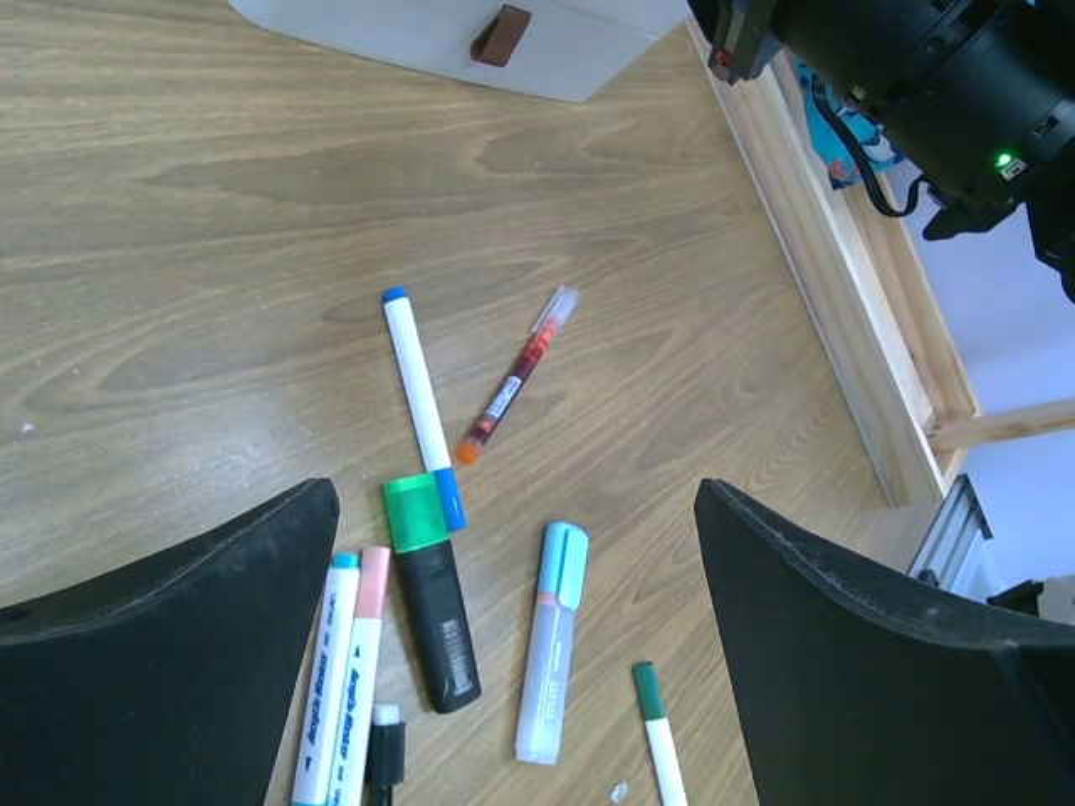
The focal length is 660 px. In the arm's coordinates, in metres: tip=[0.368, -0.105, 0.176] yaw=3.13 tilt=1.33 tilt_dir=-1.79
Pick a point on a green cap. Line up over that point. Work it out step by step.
Green cap: at (415, 516)
Where the gripper would land: (271, 572)
Gap right in the picture: about 0.055 m
Gap up in the picture: about 0.029 m
Picture right, in the arm's axes = (cos(yaw), sin(yaw)) = (cos(3.13), sin(3.13)) = (-1.000, 0.012)
Picture up, in the arm's axes = (-sin(yaw), cos(yaw)) = (-0.012, -1.000)
Move = gap right * picture right + gap up * picture up = 0.055 * (-1.000, 0.012) + 0.029 * (-0.012, -1.000) = (-0.055, -0.028) m
Target = tip + move = (0.368, -0.105) + (-0.055, -0.028) = (0.313, -0.133) m
Length of the move = sqrt((-0.055)^2 + (-0.028)^2) = 0.062 m
Lined up before the move (within 0.02 m)? 0.062 >= 0.02, so no
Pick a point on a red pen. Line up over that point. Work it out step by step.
Red pen: at (561, 303)
Where the gripper would land: (271, 572)
Gap right in the picture: about 0.149 m
Gap up in the picture: about 0.177 m
Picture right, in the arm's axes = (cos(yaw), sin(yaw)) = (cos(3.13), sin(3.13)) = (-1.000, 0.012)
Picture up, in the arm's axes = (-sin(yaw), cos(yaw)) = (-0.012, -1.000)
Move = gap right * picture right + gap up * picture up = 0.149 * (-1.000, 0.012) + 0.177 * (-0.012, -1.000) = (-0.151, -0.175) m
Target = tip + move = (0.368, -0.105) + (-0.151, -0.175) = (0.217, -0.280) m
Length of the move = sqrt((-0.151)^2 + (-0.175)^2) = 0.231 m
Lined up before the move (within 0.02 m)? 0.231 >= 0.02, so no
